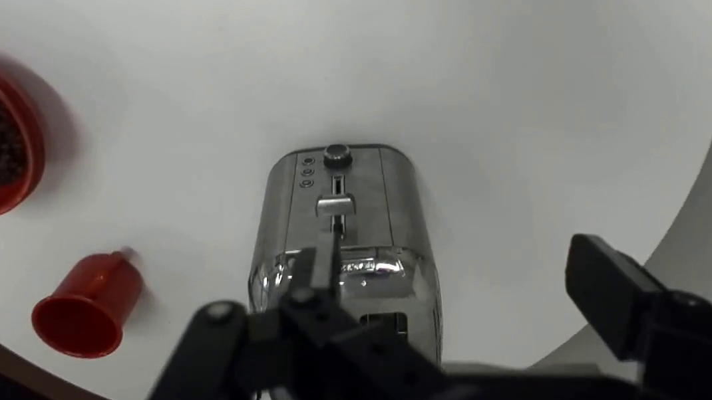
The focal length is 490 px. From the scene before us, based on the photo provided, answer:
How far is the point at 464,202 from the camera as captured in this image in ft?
1.749

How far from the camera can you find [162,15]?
1.433 feet

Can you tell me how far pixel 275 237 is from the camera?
0.367m

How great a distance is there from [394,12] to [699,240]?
1.941 ft

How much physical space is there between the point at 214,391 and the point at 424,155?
0.436 m

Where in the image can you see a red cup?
(93, 305)

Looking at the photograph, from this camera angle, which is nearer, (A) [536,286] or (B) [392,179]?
(B) [392,179]

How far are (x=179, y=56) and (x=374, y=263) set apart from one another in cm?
27.7

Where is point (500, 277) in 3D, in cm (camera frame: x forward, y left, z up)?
(58.6, -17.4, -9.4)

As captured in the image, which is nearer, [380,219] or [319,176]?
[380,219]

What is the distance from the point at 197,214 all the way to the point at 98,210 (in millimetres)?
108

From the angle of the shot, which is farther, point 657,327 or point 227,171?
point 227,171

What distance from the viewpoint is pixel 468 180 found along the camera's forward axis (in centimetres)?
51.9

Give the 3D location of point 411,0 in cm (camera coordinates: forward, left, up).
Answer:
(42.9, -4.9, 17.6)

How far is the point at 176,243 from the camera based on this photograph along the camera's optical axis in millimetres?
566

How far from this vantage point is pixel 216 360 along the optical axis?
0.096 meters

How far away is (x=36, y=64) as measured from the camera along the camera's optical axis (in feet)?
1.507

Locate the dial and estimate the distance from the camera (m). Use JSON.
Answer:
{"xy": [337, 156], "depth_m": 0.436}

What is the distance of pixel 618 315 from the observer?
134mm
